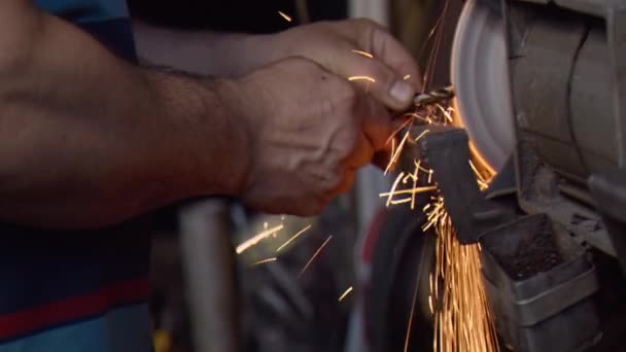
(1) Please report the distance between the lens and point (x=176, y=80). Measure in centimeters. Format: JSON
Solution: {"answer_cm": 104.3}
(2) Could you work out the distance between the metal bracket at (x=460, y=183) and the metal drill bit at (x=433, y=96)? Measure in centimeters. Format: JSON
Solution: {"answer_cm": 13.2}
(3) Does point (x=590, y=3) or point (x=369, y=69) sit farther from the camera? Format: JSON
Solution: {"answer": "point (x=369, y=69)"}
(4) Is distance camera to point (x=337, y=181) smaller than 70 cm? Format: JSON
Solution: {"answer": false}
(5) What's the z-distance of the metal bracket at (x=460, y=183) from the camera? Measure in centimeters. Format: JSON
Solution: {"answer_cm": 101.5}
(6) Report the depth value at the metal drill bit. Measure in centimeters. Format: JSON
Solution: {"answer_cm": 113.2}
